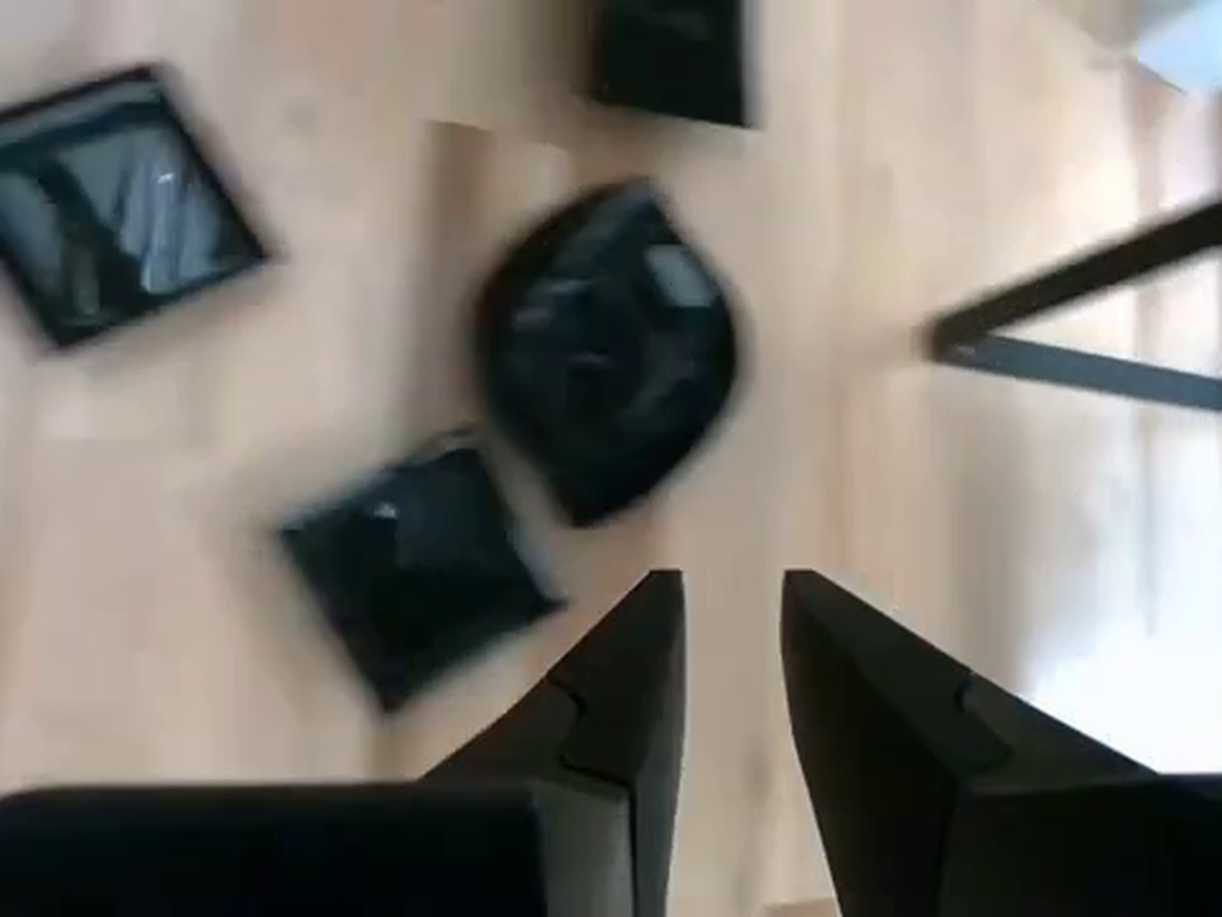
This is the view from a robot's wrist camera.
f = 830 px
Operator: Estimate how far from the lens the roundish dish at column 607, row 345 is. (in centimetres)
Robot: Its depth is about 24.6 centimetres.
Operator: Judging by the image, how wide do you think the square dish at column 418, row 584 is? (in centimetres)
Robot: It's about 5.7 centimetres across.
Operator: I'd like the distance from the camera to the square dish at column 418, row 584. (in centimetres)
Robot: Estimated at 23.6 centimetres.
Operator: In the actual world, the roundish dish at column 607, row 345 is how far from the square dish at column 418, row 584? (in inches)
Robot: Around 3.5 inches, point to point.
